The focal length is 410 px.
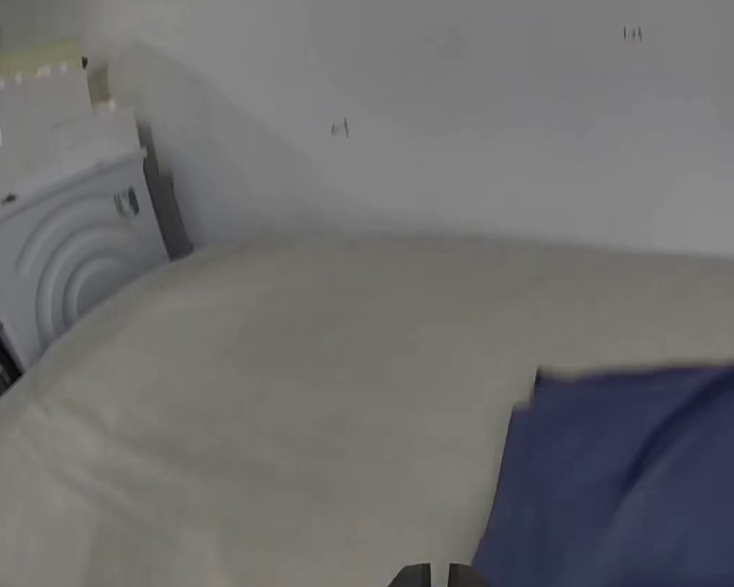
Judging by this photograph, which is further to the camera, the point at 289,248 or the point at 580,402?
the point at 289,248

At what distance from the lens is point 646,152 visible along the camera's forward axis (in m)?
0.675

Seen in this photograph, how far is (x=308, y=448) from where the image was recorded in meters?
0.331

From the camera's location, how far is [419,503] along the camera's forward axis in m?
0.259

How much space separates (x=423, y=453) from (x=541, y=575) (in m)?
0.140

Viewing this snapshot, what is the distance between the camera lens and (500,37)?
2.345ft

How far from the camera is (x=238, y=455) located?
33.9cm

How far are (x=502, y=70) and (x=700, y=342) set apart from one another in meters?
0.649

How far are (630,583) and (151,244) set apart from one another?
4.285 feet

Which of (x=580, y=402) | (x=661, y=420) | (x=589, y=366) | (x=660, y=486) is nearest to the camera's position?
(x=660, y=486)

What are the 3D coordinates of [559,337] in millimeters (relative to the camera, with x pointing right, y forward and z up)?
(219, 425, -44)

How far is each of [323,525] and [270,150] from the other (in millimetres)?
991

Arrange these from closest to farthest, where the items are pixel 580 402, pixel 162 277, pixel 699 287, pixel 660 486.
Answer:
pixel 660 486, pixel 580 402, pixel 699 287, pixel 162 277

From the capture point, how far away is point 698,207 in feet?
2.155

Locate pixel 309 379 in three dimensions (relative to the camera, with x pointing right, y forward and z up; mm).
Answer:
(-63, 427, -90)

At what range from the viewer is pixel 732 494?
0.599ft

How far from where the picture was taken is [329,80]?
907 millimetres

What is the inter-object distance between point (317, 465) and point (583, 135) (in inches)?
31.09

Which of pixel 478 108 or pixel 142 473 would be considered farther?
pixel 478 108

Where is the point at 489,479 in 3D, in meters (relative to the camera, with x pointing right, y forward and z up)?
(0.090, 0.266, -0.137)

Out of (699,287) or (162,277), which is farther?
(162,277)

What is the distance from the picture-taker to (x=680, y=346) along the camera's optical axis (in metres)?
0.374

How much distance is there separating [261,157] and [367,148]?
1.018ft
